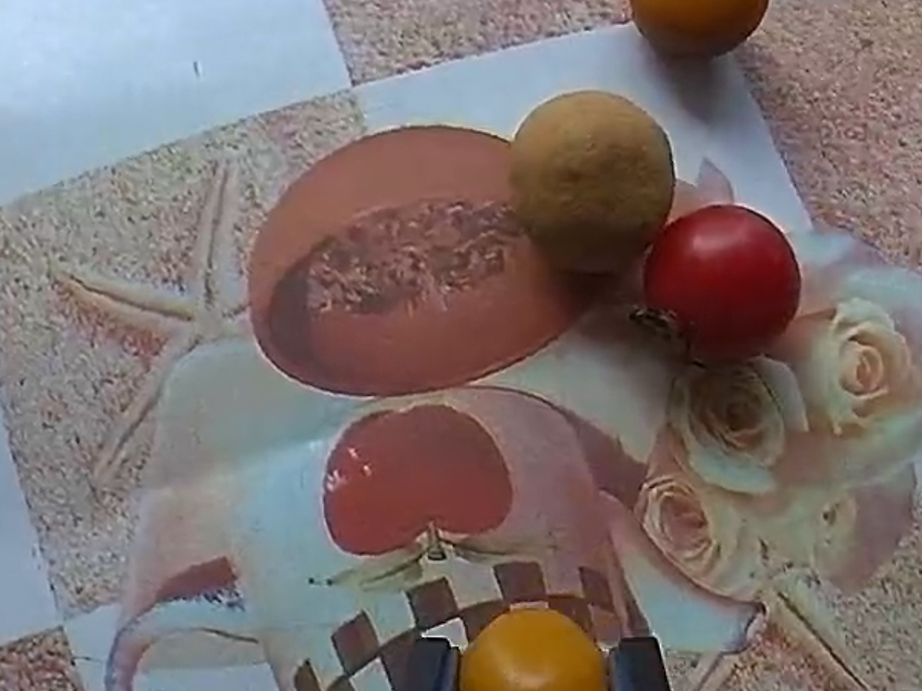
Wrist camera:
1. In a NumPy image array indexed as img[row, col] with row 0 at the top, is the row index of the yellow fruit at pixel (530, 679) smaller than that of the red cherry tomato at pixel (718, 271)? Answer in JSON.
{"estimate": "no"}
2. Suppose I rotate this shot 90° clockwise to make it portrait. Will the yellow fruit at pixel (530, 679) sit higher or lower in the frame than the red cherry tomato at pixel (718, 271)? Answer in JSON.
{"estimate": "higher"}
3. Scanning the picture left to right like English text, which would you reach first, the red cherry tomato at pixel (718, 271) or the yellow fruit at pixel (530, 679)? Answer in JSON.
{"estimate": "the yellow fruit"}
